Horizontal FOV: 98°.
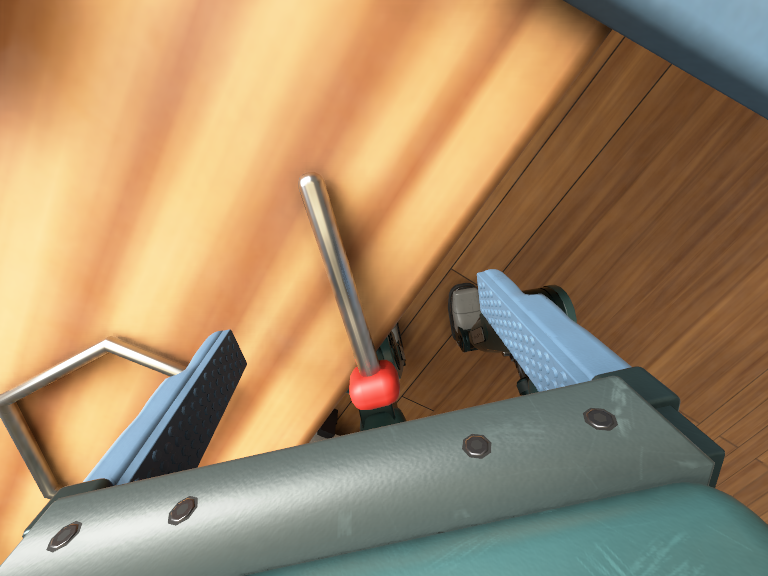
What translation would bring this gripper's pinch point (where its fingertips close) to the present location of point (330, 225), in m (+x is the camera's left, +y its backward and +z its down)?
(0.011, 0.010, -0.041)

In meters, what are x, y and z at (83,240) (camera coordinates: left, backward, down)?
(0.132, -0.148, -0.021)

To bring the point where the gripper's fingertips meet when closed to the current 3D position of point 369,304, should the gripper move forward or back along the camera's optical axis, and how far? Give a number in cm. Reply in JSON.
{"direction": "forward", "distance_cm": 2.0}

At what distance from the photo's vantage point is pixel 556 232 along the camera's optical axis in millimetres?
952

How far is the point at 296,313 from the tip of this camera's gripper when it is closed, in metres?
0.04

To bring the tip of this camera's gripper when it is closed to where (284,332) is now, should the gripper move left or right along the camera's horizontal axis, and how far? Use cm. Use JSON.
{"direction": "left", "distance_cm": 4.0}

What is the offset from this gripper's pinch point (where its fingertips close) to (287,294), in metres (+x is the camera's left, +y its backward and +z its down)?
(0.036, -0.014, -0.011)

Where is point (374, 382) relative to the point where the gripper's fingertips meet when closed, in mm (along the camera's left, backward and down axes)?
(-7, -12, 32)

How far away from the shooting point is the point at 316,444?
63 mm

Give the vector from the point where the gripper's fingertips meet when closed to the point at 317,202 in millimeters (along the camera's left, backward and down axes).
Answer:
(16, 14, -49)

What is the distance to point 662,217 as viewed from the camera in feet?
3.14

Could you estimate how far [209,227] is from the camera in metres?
0.15

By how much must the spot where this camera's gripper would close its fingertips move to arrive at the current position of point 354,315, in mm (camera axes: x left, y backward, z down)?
(2, -4, -2)

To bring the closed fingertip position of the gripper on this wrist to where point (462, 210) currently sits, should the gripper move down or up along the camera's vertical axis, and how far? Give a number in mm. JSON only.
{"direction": "up", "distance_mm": 50}

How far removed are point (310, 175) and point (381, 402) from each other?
0.11 meters

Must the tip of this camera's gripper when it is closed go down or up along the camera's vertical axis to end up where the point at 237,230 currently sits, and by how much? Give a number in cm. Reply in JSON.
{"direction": "up", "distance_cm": 4.0}

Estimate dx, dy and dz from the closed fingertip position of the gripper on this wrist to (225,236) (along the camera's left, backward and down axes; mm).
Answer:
(60, 0, -38)

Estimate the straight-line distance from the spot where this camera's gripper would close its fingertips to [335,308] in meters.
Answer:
0.02
